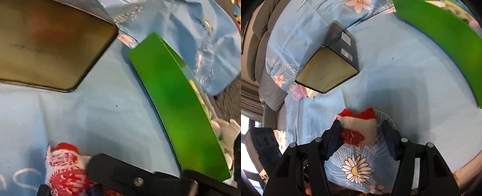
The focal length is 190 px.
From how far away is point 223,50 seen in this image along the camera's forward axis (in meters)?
0.740

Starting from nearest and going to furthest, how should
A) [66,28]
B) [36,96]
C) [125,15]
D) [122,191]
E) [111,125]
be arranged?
[122,191]
[66,28]
[36,96]
[111,125]
[125,15]

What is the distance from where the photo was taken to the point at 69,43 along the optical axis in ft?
0.501

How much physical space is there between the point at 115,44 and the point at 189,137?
223 millimetres

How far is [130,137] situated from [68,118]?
8.6cm

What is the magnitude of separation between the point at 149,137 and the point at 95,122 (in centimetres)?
9.3

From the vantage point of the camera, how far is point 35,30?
0.426 ft

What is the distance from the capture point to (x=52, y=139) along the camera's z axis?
15.3 centimetres

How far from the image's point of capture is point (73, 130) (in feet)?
0.578

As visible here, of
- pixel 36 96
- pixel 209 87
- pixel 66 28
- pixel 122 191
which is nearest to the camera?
pixel 122 191

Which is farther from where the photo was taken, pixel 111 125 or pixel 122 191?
pixel 111 125

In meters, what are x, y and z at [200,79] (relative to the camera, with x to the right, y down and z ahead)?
(0.377, -0.100, 0.853)

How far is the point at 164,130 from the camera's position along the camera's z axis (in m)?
0.307

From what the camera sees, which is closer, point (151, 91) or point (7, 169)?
point (7, 169)

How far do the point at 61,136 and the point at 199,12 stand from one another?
23.51 inches

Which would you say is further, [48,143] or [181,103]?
[181,103]

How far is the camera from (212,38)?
67.3 centimetres

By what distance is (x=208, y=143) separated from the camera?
0.836ft

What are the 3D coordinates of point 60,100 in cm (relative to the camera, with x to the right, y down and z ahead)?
(-6.0, 0.2, 18.6)

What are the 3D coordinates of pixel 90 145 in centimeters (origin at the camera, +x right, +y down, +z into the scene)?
(-2.8, 4.5, 18.0)

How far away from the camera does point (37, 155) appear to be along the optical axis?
0.135 meters

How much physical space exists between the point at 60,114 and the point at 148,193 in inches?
4.58

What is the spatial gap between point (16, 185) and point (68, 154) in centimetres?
4.4
